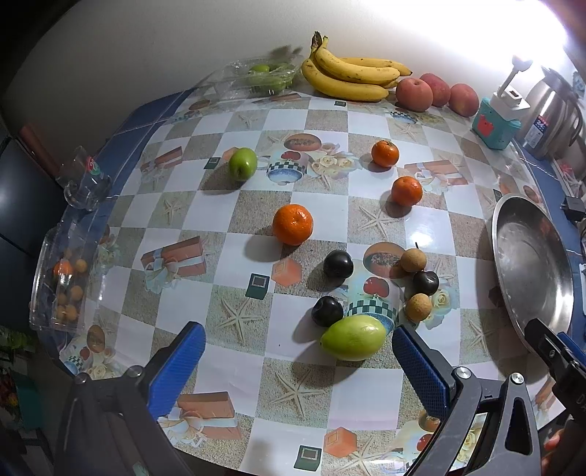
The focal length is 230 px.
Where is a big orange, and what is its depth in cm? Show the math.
Position in the image: (293, 223)
Opposite edges: (277, 210), (307, 239)
Apparent size = sqrt((307 - 277)^2 + (239 - 210)^2) = 42 px
Real size ≈ 4.0 cm
Distance from the camera = focal length * real size / apparent size = 230 * 4.0 / 42 = 21.9 cm
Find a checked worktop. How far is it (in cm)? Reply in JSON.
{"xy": [234, 369], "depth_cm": 19.0}
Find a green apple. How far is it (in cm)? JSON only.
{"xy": [243, 163], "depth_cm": 24.5}
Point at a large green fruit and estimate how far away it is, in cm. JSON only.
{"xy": [353, 338], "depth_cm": 16.3}
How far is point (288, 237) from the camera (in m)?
0.212
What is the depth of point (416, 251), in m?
0.199
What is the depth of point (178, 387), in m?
0.071
